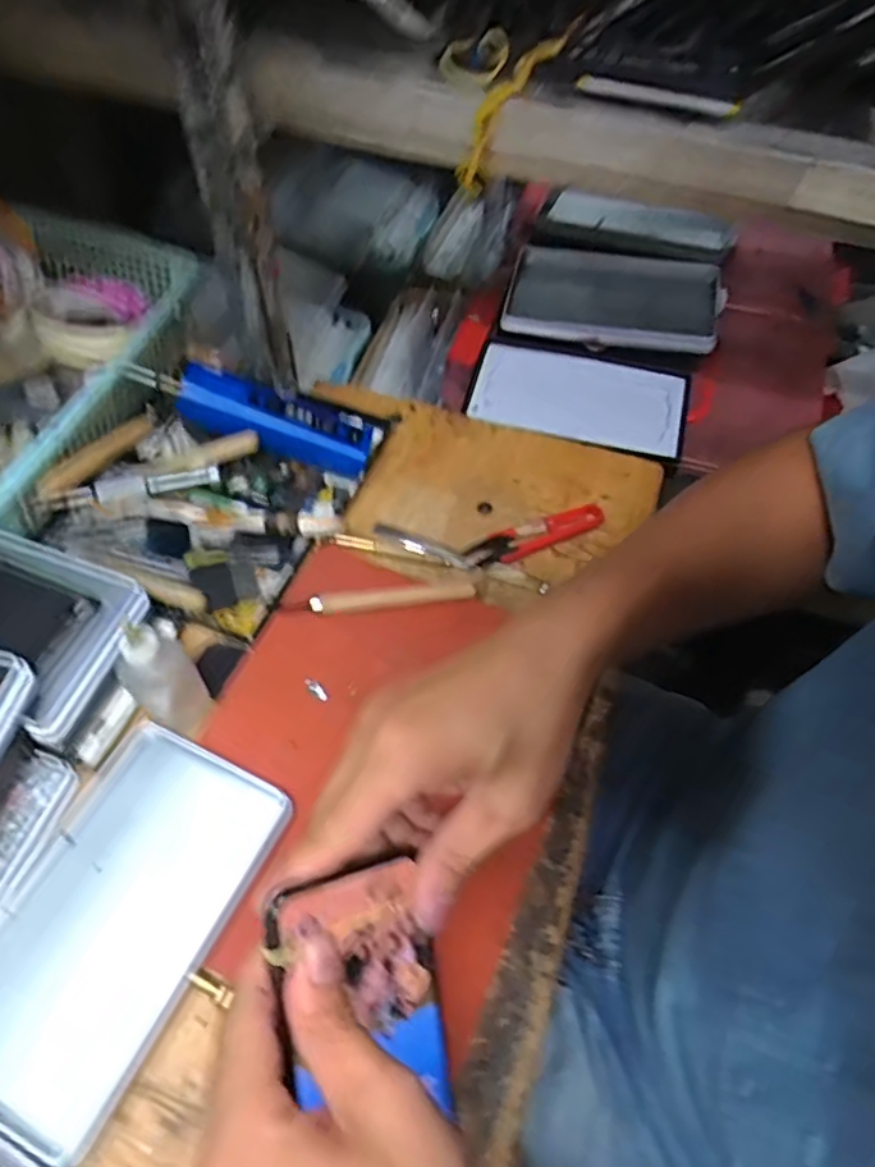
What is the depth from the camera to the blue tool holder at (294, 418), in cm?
53.1
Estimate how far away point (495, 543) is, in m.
0.526
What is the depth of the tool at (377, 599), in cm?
49.6
